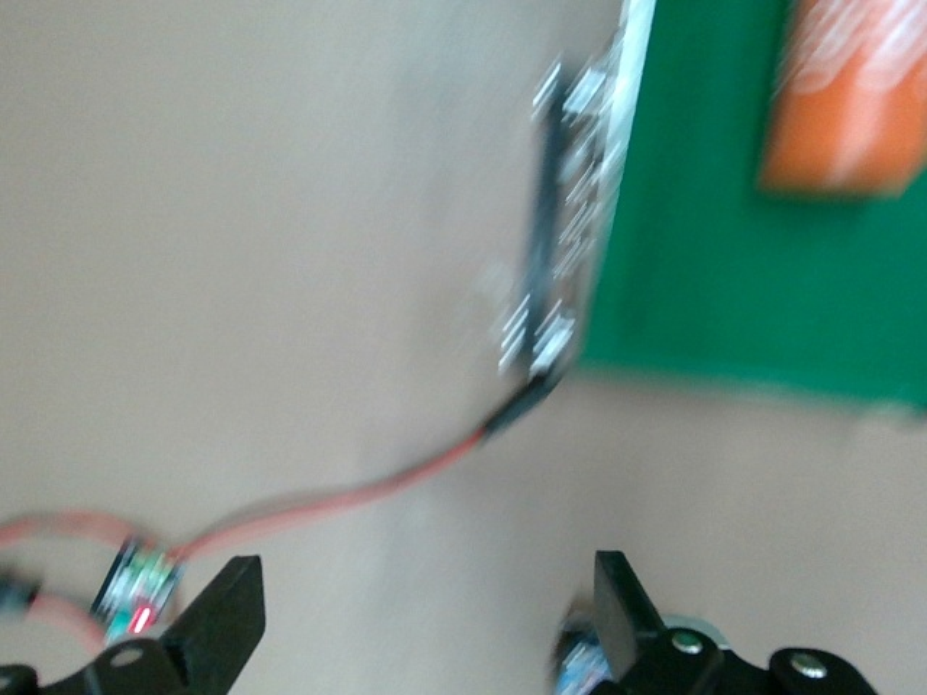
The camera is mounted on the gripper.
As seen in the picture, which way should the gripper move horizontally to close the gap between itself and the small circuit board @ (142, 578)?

left

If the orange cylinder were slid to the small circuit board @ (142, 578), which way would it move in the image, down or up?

down

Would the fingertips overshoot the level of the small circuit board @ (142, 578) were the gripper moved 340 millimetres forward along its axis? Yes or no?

yes

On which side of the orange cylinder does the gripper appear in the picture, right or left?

left

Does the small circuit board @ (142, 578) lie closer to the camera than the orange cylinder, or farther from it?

farther

